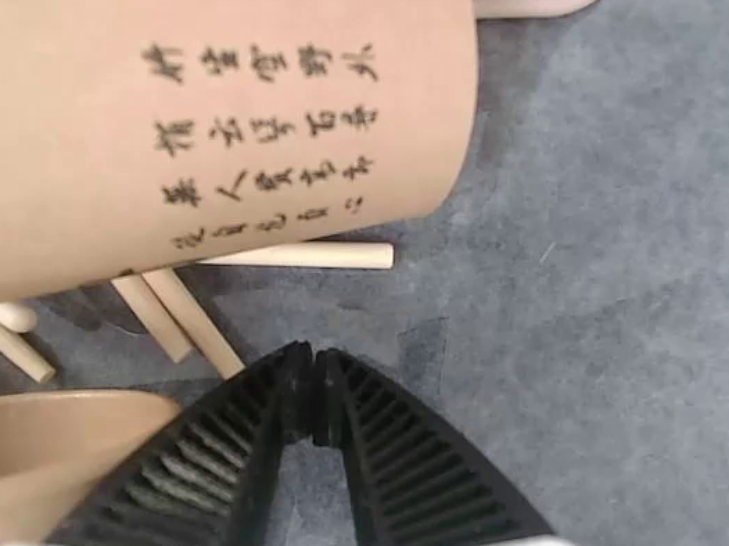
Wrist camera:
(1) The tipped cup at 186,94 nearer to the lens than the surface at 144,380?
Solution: yes
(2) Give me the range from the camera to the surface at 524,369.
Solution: 0.141 m
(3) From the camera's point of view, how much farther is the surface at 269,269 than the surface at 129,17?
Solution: 0.068 m
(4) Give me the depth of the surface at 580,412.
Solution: 0.139 m
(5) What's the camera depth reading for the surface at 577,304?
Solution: 0.142 m
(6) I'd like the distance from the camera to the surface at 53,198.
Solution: 0.081 m
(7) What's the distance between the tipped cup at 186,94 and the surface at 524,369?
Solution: 0.095 m
